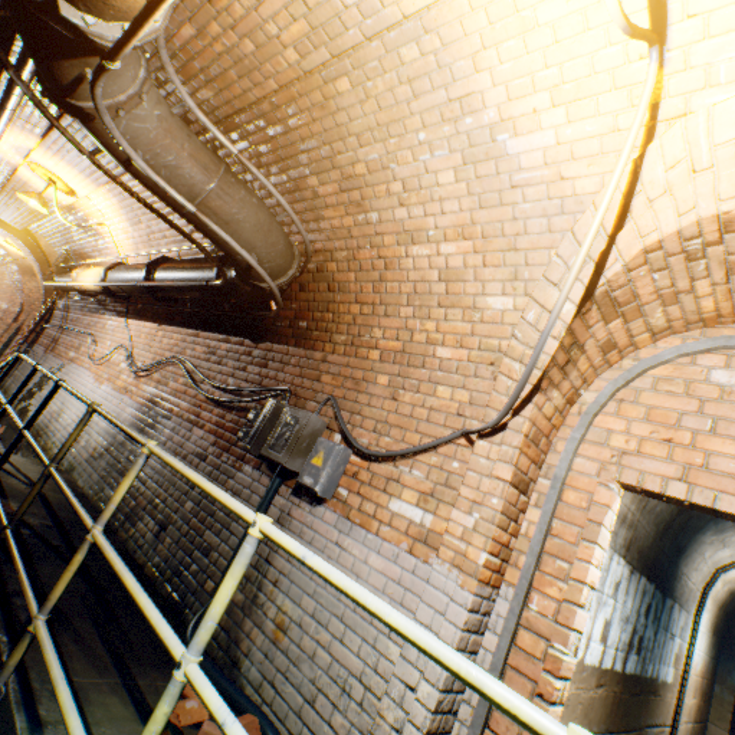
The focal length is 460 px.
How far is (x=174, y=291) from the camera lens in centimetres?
543

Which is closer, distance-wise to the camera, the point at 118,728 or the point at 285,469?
the point at 118,728

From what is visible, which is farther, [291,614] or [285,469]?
[285,469]

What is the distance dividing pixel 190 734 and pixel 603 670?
3.05 meters

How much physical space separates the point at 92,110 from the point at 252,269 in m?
1.36

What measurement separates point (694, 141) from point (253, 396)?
4231 millimetres

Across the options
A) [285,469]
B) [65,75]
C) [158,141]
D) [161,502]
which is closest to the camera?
[65,75]

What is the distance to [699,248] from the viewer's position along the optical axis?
2.07m

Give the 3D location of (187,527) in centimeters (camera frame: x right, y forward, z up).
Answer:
(-170, 463, -151)

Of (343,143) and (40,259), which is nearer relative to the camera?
(343,143)

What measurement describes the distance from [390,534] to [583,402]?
4.98ft

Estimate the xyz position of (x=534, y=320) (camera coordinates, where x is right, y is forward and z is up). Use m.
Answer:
(1.00, 2.65, 0.29)

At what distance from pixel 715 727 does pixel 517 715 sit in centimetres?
1060

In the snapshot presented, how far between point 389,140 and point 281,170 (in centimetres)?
138

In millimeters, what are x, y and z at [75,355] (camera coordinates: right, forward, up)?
(-6124, 10263, 276)

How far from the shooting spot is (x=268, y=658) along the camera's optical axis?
3274 millimetres

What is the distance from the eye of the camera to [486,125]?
102 inches

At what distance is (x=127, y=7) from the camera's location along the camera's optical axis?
1738 mm

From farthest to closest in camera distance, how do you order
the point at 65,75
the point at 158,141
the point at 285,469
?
the point at 285,469
the point at 158,141
the point at 65,75

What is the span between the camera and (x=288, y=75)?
10.3ft

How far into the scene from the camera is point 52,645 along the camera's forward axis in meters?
2.34

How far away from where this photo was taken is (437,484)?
3.02 meters

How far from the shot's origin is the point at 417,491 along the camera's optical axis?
310cm
